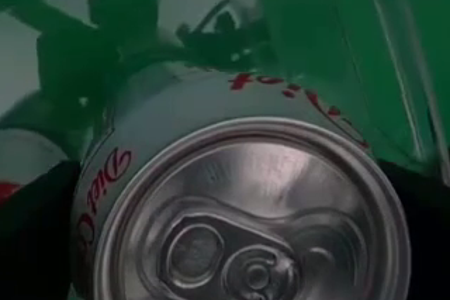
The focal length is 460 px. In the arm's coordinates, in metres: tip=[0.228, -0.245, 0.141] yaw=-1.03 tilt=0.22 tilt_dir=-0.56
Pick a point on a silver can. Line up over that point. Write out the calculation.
Silver can: pixel (245, 226)
Spot straight below the gripper: (216, 183)
Offset right in the picture: about -0.004 m
Offset up in the picture: about 0.006 m (measured in the arm's xy plane; from this camera angle, the point appears below the landing spot)
Picture right, in the arm's axes = (cos(yaw), sin(yaw)) = (cos(-1.03), sin(-1.03)) = (0.515, -0.857)
Picture up, in the arm's axes = (-sin(yaw), cos(yaw)) = (0.857, 0.515)
Move = offset right * picture right + offset up * picture up = -0.004 * (0.515, -0.857) + 0.006 * (0.857, 0.515) = (0.003, 0.007) m
New position = tip + move = (0.228, -0.245) + (0.003, 0.007) = (0.231, -0.238) m
Length of the move = sqrt(0.003^2 + 0.007^2) = 0.008 m
Lined up already (within 0.02 m)? 0.008 < 0.02, so yes
